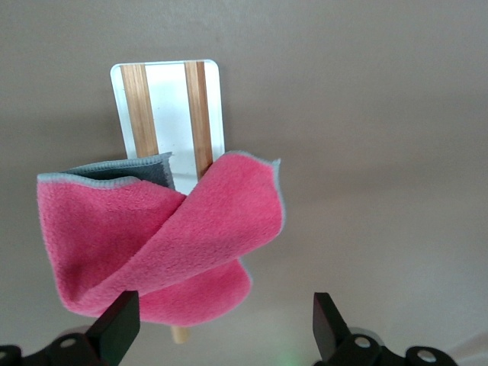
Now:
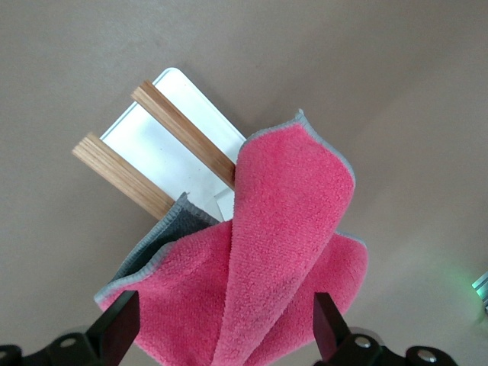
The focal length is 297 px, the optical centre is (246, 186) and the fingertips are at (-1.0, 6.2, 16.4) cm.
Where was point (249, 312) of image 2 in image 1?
[155, 266]
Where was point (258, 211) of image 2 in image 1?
[210, 202]
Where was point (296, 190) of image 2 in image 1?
[242, 208]
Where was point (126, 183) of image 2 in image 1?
[139, 115]
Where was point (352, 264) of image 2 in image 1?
[236, 290]
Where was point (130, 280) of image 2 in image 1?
[87, 182]
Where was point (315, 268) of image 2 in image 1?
[211, 273]
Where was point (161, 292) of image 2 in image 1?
[98, 208]
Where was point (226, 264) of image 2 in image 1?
[161, 222]
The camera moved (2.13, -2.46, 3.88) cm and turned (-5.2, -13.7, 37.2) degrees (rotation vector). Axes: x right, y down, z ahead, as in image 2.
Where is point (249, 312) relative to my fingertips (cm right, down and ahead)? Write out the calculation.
Match in image 1: (155, 266)
Lens distortion: small
Without the rotation = (155, 266) rotated by (5.2, 13.7, -37.2) degrees = (280, 253)
Disparity in y = 253 - 312 = -59 px
Pixels from centre = 253 - 186 = 67 px
Depth = (focal length * move down - pixels from centre * move ahead) / disparity = (297 * (-2.46) - 67 * 3.88) / (-59) = (-730.62 - 259.96) / (-59) = -990.58 / (-59) = 16.8 cm
Right of the camera = (x - centre x) * depth / focal length = (249 - 246) * 16.8 / 297 = 0.2 cm
Down from the camera = (y - centre y) * depth / focal length = (312 - 186) * 16.8 / 297 = 7.1 cm
From the fingertips = (right, down, depth) - fingertips = (0.2, 7.1, 16.8) - (-1.0, 6.2, 16.4) = (1.2, 0.9, 0.4) cm
Would the fingertips close on that exact spot? maybe
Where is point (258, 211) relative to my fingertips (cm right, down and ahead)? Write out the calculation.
Match in image 1: (210, 202)
Lens distortion: small
Without the rotation = (210, 202) rotated by (5.2, 13.7, -37.2) degrees = (285, 173)
Disparity in y = 173 - 211 = -38 px
Pixels from centre = 173 - 186 = -13 px
Depth = (focal length * move down - pixels from centre * move ahead) / disparity = (297 * (-2.46) - (-13) * 3.88) / (-38) = (-730.62 - (-50.44)) / (-38) = -680.18 / (-38) = 17.9 cm
Right of the camera = (x - centre x) * depth / focal length = (258 - 246) * 17.9 / 297 = 0.7 cm
Down from the camera = (y - centre y) * depth / focal length = (211 - 186) * 17.9 / 297 = 1.5 cm
From the fingertips = (right, down, depth) - fingertips = (0.7, 1.5, 17.9) - (-1.0, 6.2, 16.4) = (1.7, -4.7, 1.5) cm
Would the fingertips close on that exact spot? no
